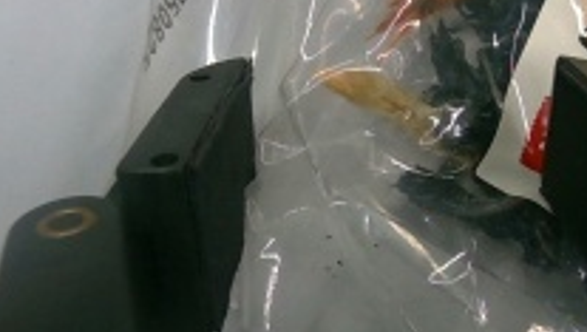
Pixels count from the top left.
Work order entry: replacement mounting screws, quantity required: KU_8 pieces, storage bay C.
### Where along the depth axis is the surface at (296,319), counting from the camera? Roughly is fine.
approximately 4 in

### How much distance separates the camera from the surface at (355,78)? Roughly is fine.
approximately 4 in

### What is the depth value of the spot @ (446,83)? Roughly is fine.
approximately 4 in

### what depth is the surface at (361,319) at
Roughly is fine.
approximately 4 in

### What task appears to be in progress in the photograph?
Handling a clear plastic package

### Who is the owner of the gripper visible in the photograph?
The owner of the gripper cannot be determined from the photograph.

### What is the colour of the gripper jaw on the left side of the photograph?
The gripper jaw on the left is black.

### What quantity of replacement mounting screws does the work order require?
The work order requires KU_8 pieces.

